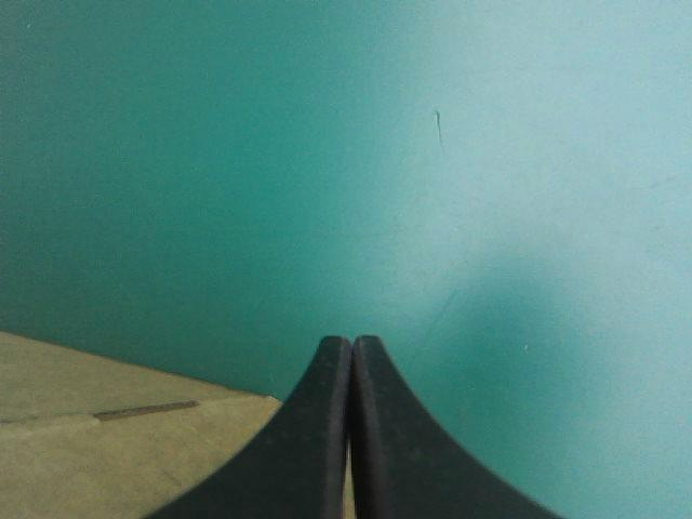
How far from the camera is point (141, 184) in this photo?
0.31 m

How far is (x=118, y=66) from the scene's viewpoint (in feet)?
1.04

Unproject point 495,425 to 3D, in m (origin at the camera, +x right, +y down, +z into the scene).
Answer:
(0.067, 0.085, 0.239)

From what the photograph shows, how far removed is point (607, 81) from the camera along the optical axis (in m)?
0.23

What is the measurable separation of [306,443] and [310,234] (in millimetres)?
200

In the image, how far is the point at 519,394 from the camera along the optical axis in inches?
9.32

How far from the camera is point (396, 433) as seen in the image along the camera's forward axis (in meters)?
0.08

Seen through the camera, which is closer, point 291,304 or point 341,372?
point 341,372

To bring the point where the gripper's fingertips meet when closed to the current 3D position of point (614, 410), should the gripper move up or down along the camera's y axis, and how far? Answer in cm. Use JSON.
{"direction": "down", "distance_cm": 4.1}

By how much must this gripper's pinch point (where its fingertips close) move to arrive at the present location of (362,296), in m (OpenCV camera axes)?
(0.007, -0.001, 0.142)

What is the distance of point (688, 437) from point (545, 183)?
0.12 meters

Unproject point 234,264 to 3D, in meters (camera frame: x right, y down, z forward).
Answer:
(-0.060, 0.016, 0.287)

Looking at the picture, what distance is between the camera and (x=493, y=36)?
0.25 metres

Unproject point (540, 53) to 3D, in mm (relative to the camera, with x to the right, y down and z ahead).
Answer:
(88, -81, 242)

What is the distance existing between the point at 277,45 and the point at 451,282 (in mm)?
154

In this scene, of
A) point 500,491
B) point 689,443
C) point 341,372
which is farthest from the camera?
point 689,443

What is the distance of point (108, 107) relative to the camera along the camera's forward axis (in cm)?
31.5

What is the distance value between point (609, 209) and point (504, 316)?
0.06 meters

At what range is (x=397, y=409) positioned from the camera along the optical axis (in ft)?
0.29

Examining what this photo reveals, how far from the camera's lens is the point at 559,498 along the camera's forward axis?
0.743 feet

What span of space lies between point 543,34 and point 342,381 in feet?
0.68

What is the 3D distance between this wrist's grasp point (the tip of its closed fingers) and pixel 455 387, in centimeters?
13.9

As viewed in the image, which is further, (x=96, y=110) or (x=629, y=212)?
(x=96, y=110)

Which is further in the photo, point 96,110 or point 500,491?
point 96,110

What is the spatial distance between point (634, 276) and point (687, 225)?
29 mm

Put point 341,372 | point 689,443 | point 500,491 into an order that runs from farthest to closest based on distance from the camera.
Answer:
1. point 689,443
2. point 341,372
3. point 500,491

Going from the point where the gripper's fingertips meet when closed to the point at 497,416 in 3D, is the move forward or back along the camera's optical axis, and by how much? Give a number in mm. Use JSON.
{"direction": "forward", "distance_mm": 117}
